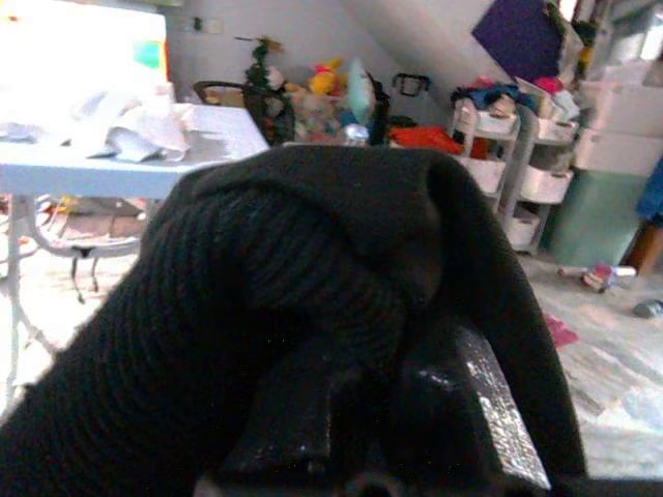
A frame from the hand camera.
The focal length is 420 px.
**How far from the camera would you say the spot at pixel (374, 269) is, in inches? Tell me briefly.**
The camera is 2.4 in from the spot at pixel (374, 269).

**In terms of depth, which comes first from the camera: the spot at pixel (34, 153) or the spot at pixel (430, 228)? Tell me briefly.**
Going with the spot at pixel (430, 228).

**At what distance from the camera does the spot at pixel (421, 376) appear, in inches? Tell me briefly.**
2.3 in, roughly.

**What distance separates the spot at pixel (262, 314) from the camera, in inches? Tell me briefly.**
The depth is 2.4 in.

**Tell me if the spot at pixel (387, 291) is nearer to the camera than 2 in.**
no

